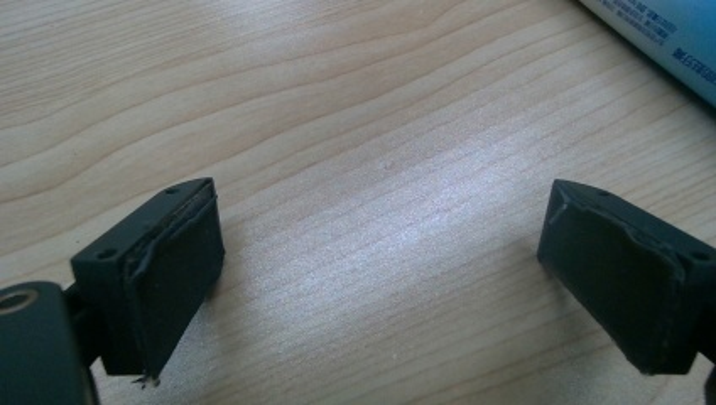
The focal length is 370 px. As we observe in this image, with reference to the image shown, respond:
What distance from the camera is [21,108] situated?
4.78 inches

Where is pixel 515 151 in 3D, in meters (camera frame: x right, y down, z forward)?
(0.052, -0.017, 0.120)

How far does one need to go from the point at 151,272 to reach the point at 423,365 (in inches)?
2.68

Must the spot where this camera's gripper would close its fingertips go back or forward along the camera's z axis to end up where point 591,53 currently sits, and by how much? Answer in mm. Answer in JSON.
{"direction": "forward", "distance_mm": 25}

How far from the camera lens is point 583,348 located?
97 millimetres

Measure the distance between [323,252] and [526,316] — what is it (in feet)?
0.192

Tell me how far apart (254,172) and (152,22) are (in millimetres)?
78

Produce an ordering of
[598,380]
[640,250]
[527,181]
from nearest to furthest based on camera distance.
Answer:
[640,250], [598,380], [527,181]

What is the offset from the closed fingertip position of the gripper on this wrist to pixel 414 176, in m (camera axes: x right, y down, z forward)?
(0.008, -0.015, 0.003)

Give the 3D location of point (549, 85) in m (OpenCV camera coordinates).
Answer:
(0.070, -0.042, 0.131)

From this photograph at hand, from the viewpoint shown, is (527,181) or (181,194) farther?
(527,181)

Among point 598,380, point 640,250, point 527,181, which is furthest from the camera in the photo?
point 527,181

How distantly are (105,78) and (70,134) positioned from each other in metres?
0.024

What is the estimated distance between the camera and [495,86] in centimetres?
13.0

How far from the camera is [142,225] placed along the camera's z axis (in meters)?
0.069

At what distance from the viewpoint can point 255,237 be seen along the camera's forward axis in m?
0.106

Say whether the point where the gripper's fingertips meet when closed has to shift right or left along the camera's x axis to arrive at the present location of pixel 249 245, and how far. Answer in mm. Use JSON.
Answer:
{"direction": "left", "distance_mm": 42}

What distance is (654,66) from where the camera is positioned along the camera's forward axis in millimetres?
136

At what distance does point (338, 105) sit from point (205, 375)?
90mm

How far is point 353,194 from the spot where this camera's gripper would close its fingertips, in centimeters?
1.4

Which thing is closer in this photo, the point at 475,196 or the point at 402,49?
the point at 475,196

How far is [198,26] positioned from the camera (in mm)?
138

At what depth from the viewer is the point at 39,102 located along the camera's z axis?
0.402 ft

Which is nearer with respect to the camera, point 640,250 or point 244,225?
point 640,250

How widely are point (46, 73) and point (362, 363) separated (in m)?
0.145

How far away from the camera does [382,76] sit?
0.130 metres

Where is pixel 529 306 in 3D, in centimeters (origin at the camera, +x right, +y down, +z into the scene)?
(4.8, 2.9, 10.0)
